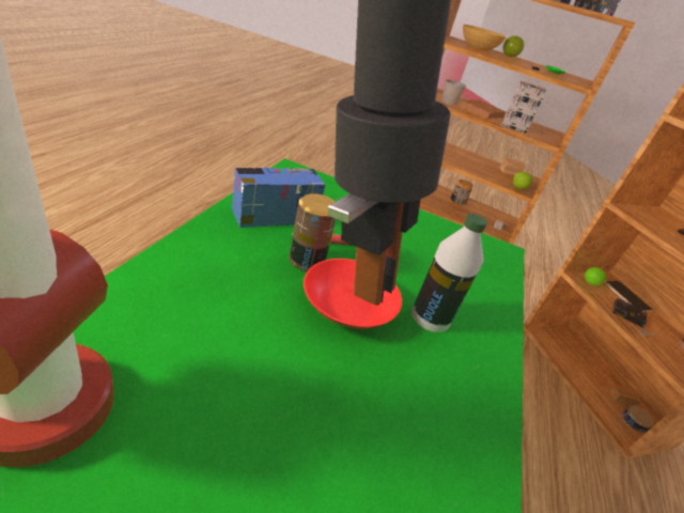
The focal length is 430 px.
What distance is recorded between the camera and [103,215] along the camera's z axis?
1.720m

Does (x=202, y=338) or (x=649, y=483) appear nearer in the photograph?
(x=202, y=338)

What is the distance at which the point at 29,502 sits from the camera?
384 mm

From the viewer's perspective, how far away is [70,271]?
370mm

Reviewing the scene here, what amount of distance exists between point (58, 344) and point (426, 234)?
725mm

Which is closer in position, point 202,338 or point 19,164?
point 19,164

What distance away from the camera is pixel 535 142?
1591 millimetres

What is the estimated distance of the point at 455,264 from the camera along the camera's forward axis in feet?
2.007

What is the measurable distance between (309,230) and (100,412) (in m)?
0.374

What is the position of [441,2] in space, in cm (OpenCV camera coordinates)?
(4.2, -10.6, 17.8)

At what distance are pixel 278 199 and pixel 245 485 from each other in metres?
0.496

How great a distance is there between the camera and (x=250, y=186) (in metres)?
0.755

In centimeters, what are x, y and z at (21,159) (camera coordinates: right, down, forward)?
(-22.1, -6.7, 29.4)

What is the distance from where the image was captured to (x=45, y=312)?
0.342m

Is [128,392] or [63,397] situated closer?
[63,397]

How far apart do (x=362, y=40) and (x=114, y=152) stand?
2.314 metres

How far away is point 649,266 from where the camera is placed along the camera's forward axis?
1496mm
